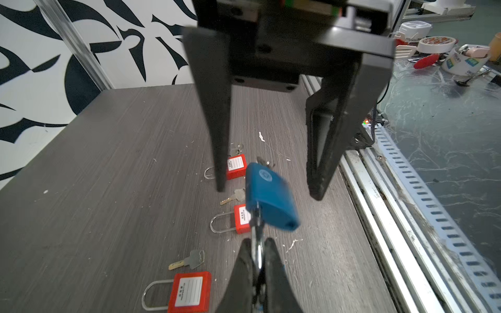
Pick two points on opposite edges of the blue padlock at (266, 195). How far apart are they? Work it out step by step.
Real size ~ 3.7 cm
Opposite edges: (245, 180), (298, 217)
Size in pixels = sqrt((298 - 245)**2 + (217 - 180)**2) = 65 px
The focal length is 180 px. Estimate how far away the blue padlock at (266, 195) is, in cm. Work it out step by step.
Distance from the camera = focal length * real size / size in pixels = 180 * 3.7 / 65 = 10.2 cm
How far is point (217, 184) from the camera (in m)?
0.10
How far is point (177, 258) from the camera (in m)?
0.26
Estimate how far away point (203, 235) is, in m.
0.28
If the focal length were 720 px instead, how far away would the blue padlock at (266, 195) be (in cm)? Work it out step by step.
Distance from the camera = focal length * real size / size in pixels = 720 * 3.7 / 65 = 41.0 cm
